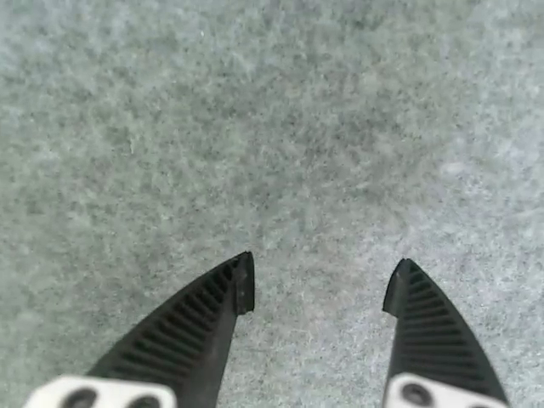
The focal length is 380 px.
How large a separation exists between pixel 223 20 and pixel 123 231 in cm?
8.2

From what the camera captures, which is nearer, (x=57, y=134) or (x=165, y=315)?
(x=165, y=315)

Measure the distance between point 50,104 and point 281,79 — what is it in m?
0.078

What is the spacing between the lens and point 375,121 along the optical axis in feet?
0.481

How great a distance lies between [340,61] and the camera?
14.0cm

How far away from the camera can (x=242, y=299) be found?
0.117m

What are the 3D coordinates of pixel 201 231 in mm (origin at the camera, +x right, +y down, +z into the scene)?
(-30, 10, 144)

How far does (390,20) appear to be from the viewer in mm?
139

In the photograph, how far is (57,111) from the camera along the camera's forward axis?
128 mm

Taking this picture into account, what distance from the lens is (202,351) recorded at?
8.7cm

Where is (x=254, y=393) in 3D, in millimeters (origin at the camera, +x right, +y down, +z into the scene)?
(-11, 79, 162)

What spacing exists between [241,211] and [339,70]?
6.3cm

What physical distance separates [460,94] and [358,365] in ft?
0.393

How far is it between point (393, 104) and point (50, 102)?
12.1 centimetres

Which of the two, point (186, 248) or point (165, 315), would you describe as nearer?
point (165, 315)

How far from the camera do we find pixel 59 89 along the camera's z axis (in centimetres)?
12.6

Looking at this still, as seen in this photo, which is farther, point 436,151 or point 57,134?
point 436,151

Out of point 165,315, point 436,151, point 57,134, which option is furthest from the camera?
point 436,151

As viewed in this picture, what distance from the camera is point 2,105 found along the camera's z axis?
0.125 meters

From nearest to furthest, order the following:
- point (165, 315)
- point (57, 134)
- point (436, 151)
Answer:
point (165, 315) → point (57, 134) → point (436, 151)

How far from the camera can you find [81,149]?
0.131 metres

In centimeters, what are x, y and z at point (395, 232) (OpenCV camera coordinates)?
(4.7, 1.2, 15.8)

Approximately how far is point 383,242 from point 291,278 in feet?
0.133
